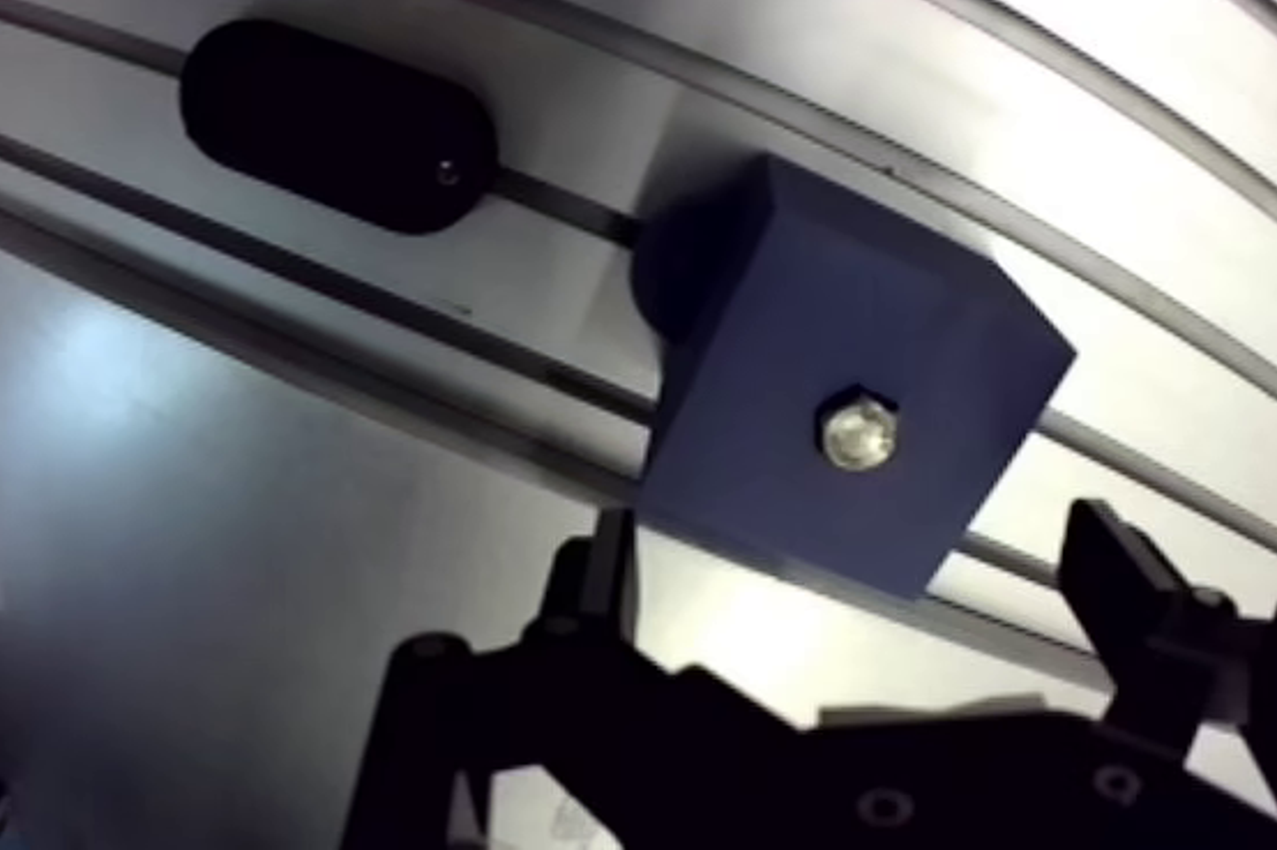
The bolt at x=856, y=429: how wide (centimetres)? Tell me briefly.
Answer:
Side to side, the width of the bolt at x=856, y=429 is about 1.6 cm.
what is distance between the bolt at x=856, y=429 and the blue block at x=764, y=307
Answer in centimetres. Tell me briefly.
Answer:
Between the bolt at x=856, y=429 and the blue block at x=764, y=307, the distance is 3.4 cm.
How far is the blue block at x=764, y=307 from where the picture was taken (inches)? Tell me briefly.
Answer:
The estimated depth of the blue block at x=764, y=307 from the camera is 7.1 in.
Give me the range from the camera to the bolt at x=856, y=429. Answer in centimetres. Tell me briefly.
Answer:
The depth of the bolt at x=856, y=429 is 19.0 cm.
